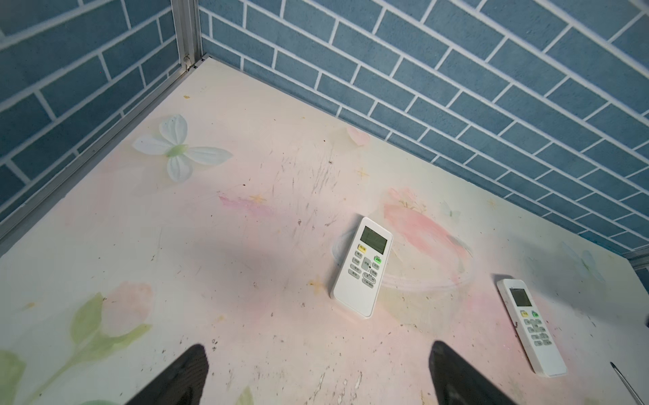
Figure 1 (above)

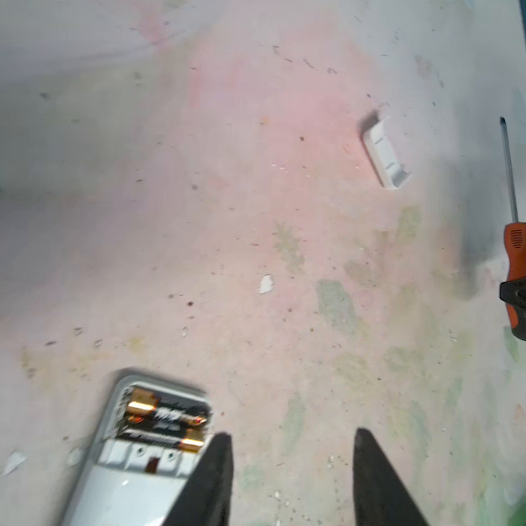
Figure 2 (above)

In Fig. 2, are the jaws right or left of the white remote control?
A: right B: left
A

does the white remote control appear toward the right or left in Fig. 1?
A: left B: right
B

